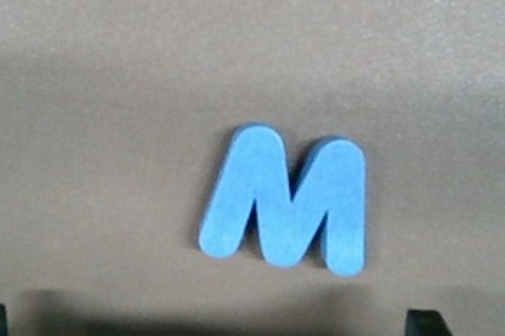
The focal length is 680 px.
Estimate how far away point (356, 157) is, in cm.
15.4
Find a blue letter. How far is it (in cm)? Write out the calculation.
Position in the image: (326, 201)
Edge pixels: (216, 187), (363, 209)
Apparent size = √((363 - 216)² + (209 - 187)²) = 149 px
True size ≈ 3.4 cm
Distance from the camera = focal length × true size / apparent size = 680 × 3.4 / 149 = 15.5 cm
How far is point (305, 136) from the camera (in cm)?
16.1
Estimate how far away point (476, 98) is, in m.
0.16
